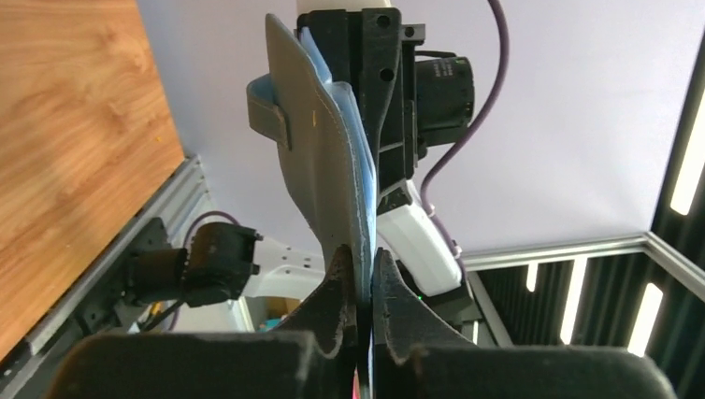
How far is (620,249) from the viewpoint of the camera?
0.87 meters

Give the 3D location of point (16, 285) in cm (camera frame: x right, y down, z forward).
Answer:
(-27.4, 7.0, 33.7)

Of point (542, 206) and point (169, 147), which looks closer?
point (169, 147)

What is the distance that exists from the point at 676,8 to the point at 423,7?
17.20 inches

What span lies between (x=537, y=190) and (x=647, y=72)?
0.28 meters

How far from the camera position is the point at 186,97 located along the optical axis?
70.1cm

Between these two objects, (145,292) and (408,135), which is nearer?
(408,135)

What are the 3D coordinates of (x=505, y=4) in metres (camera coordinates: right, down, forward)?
(0.249, -0.318, 0.651)

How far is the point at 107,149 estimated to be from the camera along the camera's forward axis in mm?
484

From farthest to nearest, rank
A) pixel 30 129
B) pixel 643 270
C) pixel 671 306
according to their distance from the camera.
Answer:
pixel 643 270 > pixel 671 306 > pixel 30 129

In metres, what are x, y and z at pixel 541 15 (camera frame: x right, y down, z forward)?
(0.315, -0.306, 0.660)

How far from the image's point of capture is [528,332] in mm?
4265

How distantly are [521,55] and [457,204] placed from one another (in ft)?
0.97

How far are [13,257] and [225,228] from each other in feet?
0.64

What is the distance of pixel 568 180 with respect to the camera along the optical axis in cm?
79.9

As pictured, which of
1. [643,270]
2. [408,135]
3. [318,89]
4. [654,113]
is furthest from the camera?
[643,270]

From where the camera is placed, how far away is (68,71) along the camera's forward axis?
0.43 metres

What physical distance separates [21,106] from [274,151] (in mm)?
415

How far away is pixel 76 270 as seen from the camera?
0.41 meters

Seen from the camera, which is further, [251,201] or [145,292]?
[251,201]

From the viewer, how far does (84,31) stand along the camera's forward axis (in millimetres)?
466

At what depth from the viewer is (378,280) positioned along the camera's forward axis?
0.11 meters

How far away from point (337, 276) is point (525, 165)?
75.8 centimetres
